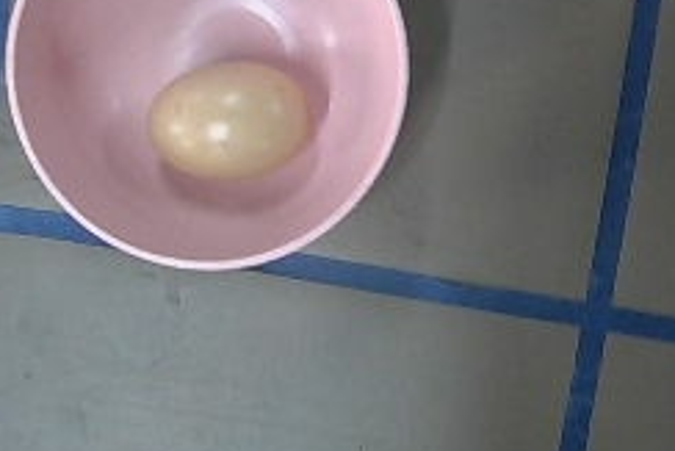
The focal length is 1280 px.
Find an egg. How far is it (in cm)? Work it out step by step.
Location: (230, 120)
Opposite edges: (150, 120), (308, 120)
Apparent span = 308 − 150 = 158 px
Actual span ≈ 5.7 cm
Distance = focal length × actual span / apparent span = 1280 × 5.7 / 158 = 46.2 cm
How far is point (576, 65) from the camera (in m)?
0.480
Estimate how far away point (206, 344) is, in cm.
48.8
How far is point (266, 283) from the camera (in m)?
0.487
